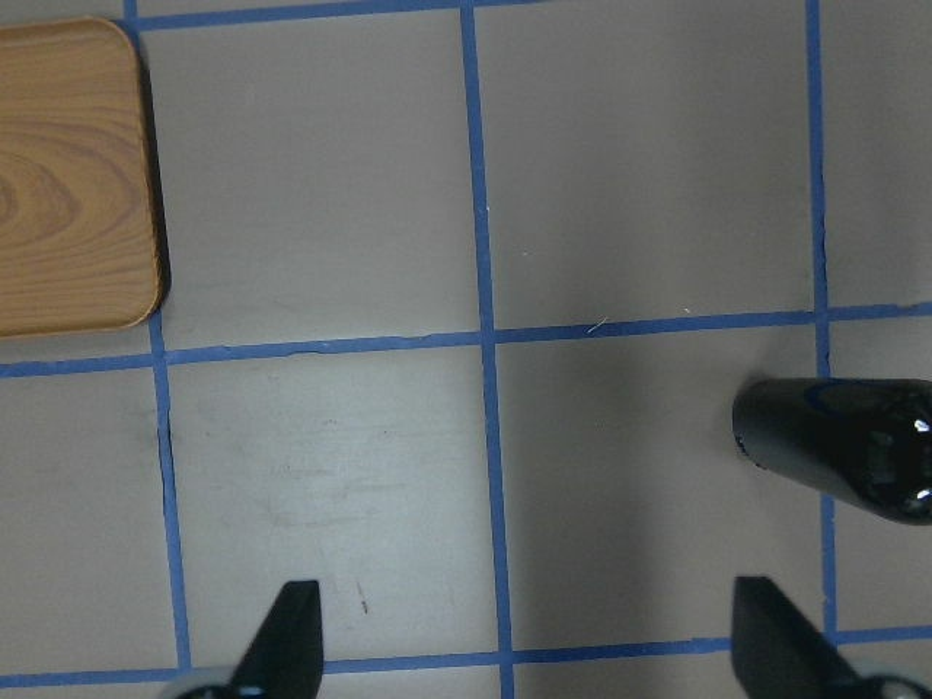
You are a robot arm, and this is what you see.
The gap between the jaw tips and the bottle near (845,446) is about 10.2 in.
